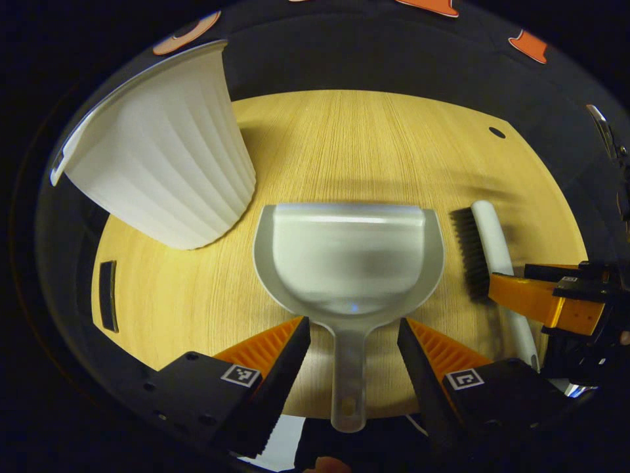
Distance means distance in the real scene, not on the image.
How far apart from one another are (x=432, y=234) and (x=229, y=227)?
0.206 m

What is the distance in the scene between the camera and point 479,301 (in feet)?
0.506

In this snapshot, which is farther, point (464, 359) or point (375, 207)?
point (375, 207)

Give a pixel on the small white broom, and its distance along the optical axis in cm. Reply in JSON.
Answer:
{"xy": [489, 243], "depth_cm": 15.0}

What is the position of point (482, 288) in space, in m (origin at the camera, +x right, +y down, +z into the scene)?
(0.168, 0.061, 0.158)

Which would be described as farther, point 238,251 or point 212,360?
point 238,251

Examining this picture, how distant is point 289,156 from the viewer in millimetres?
257

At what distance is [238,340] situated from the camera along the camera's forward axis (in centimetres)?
17.0

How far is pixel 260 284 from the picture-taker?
19.2 cm

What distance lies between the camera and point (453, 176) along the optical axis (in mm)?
220

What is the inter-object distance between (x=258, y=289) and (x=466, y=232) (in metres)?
0.227

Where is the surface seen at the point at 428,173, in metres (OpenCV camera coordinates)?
(0.139, -0.092, 0.225)

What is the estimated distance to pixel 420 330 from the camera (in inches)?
4.07

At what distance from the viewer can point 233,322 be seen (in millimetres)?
179

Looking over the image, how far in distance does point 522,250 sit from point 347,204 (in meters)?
0.233

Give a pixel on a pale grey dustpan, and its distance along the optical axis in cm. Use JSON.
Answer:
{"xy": [349, 259], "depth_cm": 19.0}

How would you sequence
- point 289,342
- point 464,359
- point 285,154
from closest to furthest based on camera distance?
point 464,359 < point 289,342 < point 285,154

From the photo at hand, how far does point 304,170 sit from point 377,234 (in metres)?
0.124

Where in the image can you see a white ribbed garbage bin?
(162, 144)

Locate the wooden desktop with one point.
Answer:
[352, 144]

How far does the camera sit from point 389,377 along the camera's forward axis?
13.8 centimetres
